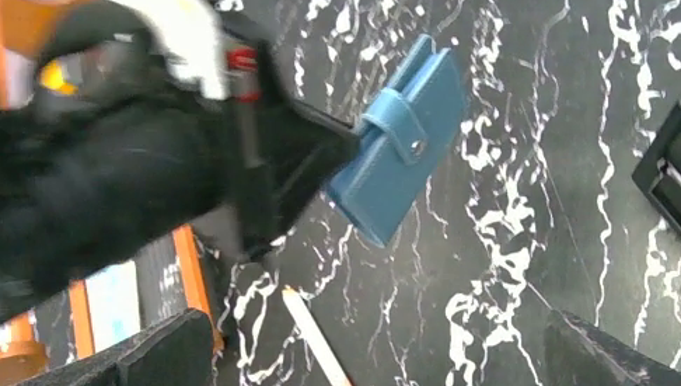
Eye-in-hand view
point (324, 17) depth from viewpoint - 579mm
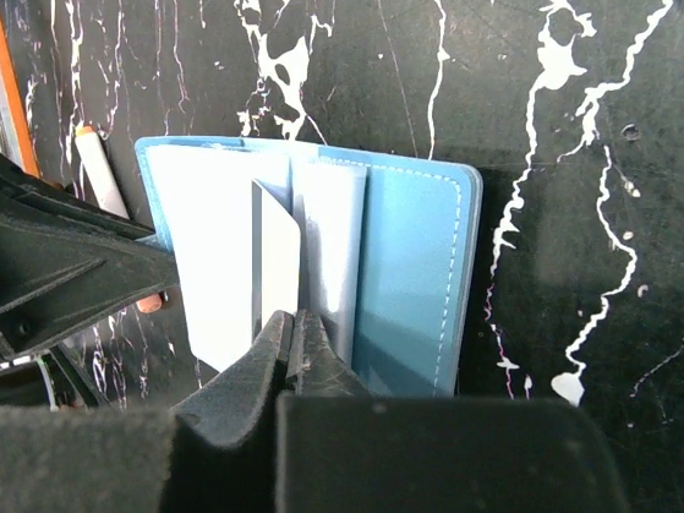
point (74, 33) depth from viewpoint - 320mm
